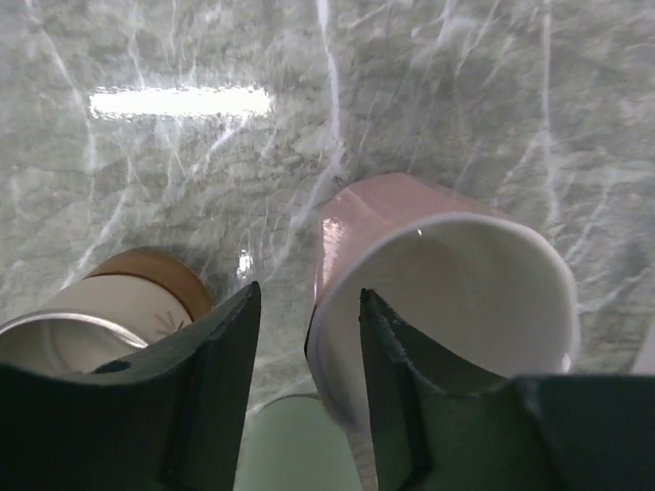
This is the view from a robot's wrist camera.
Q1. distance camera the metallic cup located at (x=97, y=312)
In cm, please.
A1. 14.4

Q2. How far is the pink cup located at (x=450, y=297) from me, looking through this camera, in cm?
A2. 18.2

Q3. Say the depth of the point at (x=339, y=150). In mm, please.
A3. 207

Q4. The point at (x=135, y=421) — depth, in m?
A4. 0.056

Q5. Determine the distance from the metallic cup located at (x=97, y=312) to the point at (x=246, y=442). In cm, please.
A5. 16.3

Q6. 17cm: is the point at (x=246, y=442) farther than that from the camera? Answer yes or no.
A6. Yes.

